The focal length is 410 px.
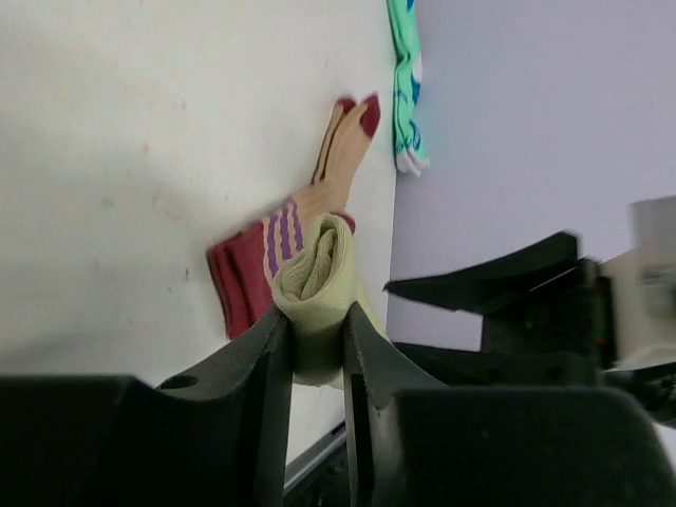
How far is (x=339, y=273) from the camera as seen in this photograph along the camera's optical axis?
120 mm

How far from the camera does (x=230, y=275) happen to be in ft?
0.907

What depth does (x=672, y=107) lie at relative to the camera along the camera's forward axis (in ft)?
1.888

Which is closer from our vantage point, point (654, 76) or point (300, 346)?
point (300, 346)

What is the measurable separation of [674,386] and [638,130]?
0.509 m

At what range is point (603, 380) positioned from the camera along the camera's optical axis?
0.198 metres

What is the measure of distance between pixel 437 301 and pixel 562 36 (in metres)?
0.586

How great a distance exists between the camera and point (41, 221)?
6.91 inches

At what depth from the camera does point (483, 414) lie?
0.104ft

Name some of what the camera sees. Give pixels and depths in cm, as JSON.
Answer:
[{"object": "rolled olive sock", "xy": [317, 264], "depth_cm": 12.6}]

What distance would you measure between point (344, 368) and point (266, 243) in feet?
0.786

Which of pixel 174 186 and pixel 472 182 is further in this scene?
pixel 472 182

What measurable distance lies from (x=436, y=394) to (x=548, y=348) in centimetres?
22.8

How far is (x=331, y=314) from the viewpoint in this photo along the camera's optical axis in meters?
0.119

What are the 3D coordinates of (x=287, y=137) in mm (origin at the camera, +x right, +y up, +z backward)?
(-42, 103, -361)

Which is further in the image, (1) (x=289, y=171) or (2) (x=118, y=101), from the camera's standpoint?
(1) (x=289, y=171)

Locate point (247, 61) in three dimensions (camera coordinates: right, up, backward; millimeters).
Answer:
(-65, 143, -302)

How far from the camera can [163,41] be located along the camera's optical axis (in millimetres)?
230
